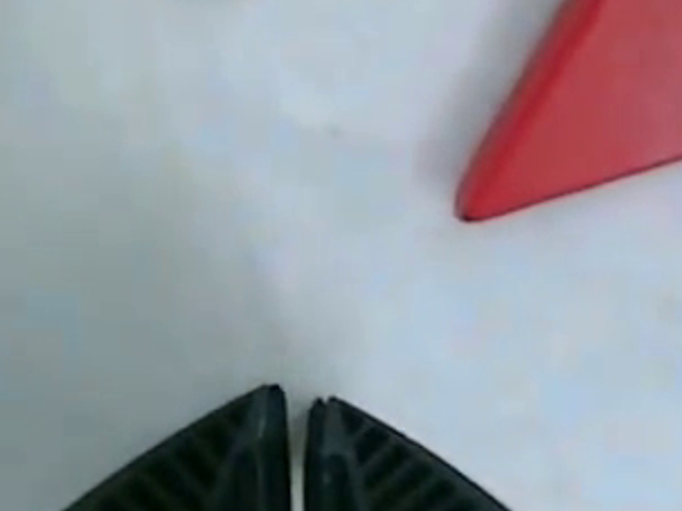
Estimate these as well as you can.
Question: Report the depth value at the point at x=70, y=30.
Answer: Its depth is about 10.8 centimetres.

Question: What is the Euclidean distance between the point at x=70, y=30 and the point at x=273, y=471?
Answer: Approximately 5.3 centimetres.

Question: How far away from the viewer does the point at x=183, y=433 sit?
Answer: 11.3 centimetres or so.

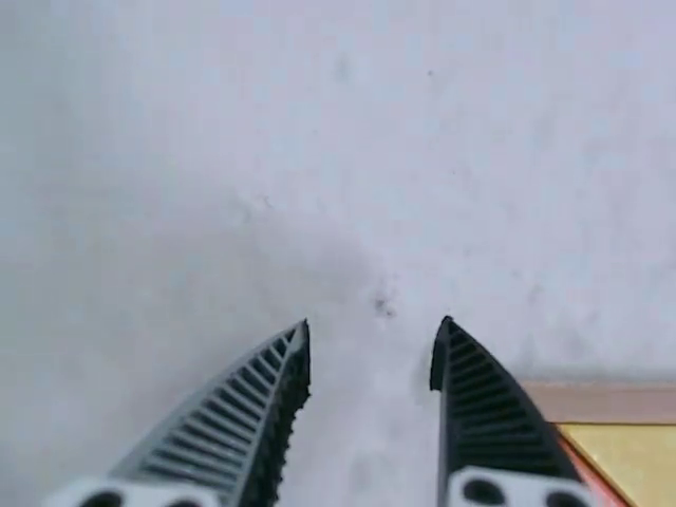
Question: Report the depth value at the point at x=427, y=279.
Answer: Its depth is about 14.9 centimetres.

Question: What is the Euclidean distance between the point at x=194, y=179 and the point at x=363, y=231?
Answer: Approximately 5.5 centimetres.

Question: How far away from the viewer does the point at x=640, y=132 sit?
Answer: 15.2 centimetres or so.

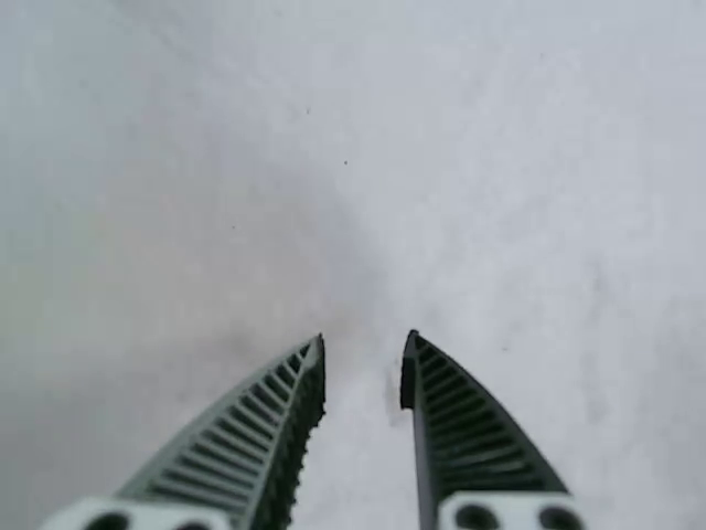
Question: Report the depth value at the point at x=528, y=350.
Answer: Its depth is about 14.6 centimetres.

Question: What is the Euclidean distance between the point at x=399, y=108 and the point at x=156, y=392?
Answer: Approximately 10.9 centimetres.

Question: How far away from the viewer does the point at x=570, y=260 sit?
Answer: 14.8 centimetres or so.

